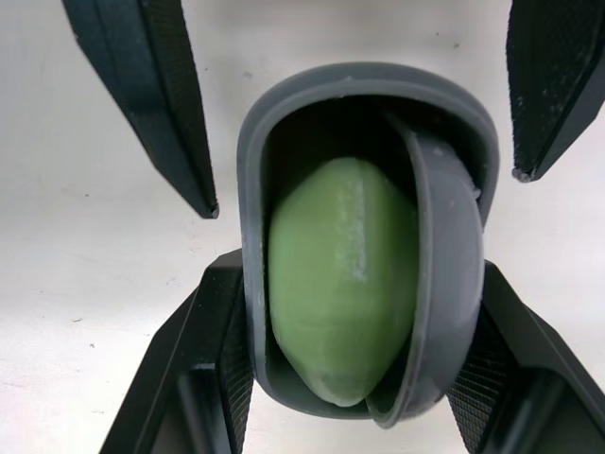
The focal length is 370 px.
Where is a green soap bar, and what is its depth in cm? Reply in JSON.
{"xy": [343, 234], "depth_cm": 5.6}
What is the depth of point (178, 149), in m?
0.065
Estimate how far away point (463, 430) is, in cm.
7.0
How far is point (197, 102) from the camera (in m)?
0.068
